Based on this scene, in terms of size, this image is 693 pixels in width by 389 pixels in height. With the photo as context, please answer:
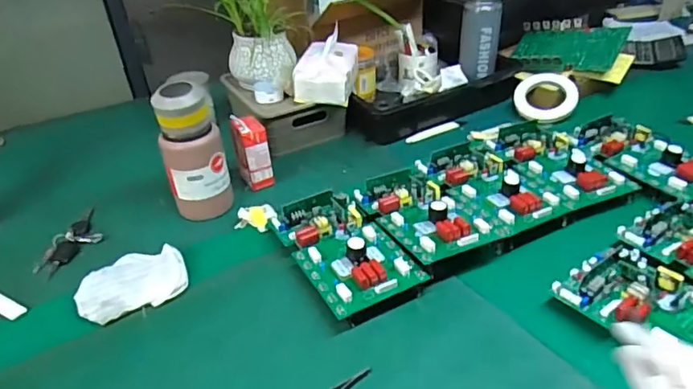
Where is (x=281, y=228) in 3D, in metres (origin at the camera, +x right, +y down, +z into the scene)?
(-0.090, 0.047, 0.716)

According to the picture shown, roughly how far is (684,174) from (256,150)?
63.4 centimetres

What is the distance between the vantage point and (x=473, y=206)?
0.72m

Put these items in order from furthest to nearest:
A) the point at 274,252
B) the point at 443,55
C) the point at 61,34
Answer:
the point at 61,34
the point at 443,55
the point at 274,252

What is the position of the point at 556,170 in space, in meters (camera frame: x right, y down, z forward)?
(0.323, -0.036, 0.795)

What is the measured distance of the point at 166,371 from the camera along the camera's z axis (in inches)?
21.60

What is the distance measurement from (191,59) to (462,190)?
86.9 centimetres

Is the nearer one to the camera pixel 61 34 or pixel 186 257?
pixel 186 257

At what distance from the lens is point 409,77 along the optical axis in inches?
42.89

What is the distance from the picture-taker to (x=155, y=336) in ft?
1.98

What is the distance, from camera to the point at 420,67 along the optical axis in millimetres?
1078

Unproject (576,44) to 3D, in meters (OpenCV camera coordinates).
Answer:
(0.474, -0.309, 1.068)

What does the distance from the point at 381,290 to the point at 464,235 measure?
5.17 inches

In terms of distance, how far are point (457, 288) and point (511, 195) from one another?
0.16 meters

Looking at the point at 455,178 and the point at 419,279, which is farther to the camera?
the point at 455,178

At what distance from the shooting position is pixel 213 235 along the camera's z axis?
0.78 meters

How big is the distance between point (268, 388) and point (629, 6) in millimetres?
1508

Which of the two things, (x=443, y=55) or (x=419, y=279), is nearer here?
(x=419, y=279)

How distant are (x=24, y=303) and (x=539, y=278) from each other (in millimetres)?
660

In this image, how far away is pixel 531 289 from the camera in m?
0.64

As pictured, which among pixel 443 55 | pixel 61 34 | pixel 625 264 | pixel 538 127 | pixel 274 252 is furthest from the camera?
pixel 61 34

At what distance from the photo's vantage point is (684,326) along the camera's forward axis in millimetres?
539

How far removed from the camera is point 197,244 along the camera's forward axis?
2.483 feet
